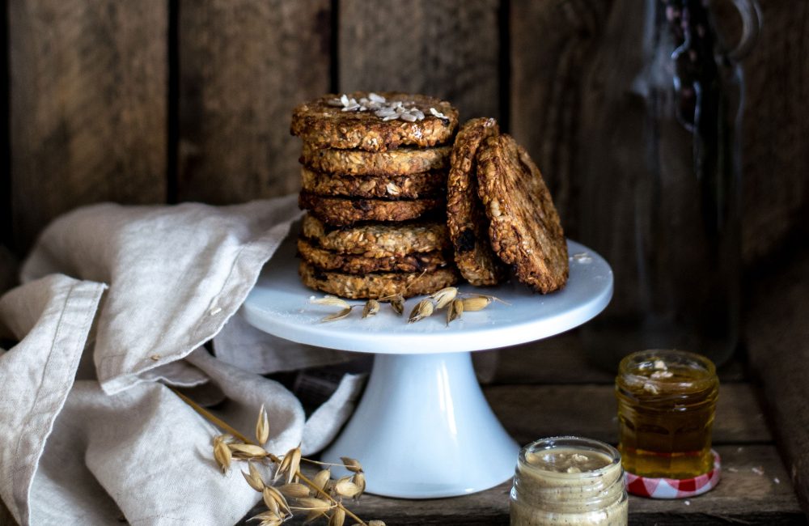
- Does the glass honey jar at <666, 413> surpass 0.02 m in width?
- yes
- Could you tell me how long the white ceramic cake stand is in the real world? A rough figure will do.
- 0.18 m.
- How big is the red and white checkered lid along its longest side? A rough figure will do.
- 0.05 m.
- Tell me the distance from the viewpoint to the white ceramic cake stand. A rough figure will do.
- Roughly 0.80 m from the viewpoint.
- Say how far the glass honey jar at <666, 413> is from the red and white checkered lid at <675, 484>. A rough figure will do.
- 0.04 m or so.
